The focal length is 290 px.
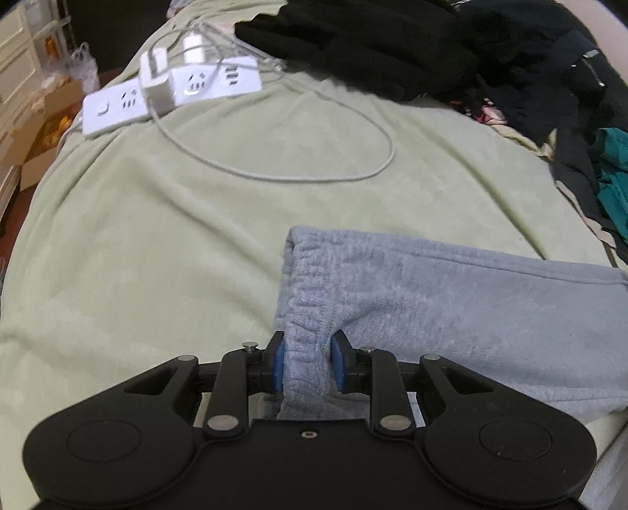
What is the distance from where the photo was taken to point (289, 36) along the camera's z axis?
32.1 cm

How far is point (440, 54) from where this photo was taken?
0.972ft

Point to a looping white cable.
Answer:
(314, 178)

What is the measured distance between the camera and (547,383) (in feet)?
0.54

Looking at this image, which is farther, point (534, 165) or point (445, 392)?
point (534, 165)

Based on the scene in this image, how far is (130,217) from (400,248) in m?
0.21

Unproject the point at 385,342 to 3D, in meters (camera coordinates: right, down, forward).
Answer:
(0.044, 0.040, 0.162)

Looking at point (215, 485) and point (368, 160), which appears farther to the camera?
point (368, 160)

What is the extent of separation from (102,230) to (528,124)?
0.64 m

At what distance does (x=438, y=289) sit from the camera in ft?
0.61

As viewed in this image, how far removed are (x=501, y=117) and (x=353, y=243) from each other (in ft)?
1.47

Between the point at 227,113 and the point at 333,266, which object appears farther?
the point at 227,113

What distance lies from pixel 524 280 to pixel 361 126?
23.5 cm

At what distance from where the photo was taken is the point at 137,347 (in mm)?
165

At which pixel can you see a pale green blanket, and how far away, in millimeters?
[176,234], 206 millimeters

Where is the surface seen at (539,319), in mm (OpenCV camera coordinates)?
(191, 38, 187)

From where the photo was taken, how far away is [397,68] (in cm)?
31.0

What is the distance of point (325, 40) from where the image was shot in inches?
12.04

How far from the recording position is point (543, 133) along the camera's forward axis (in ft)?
1.20
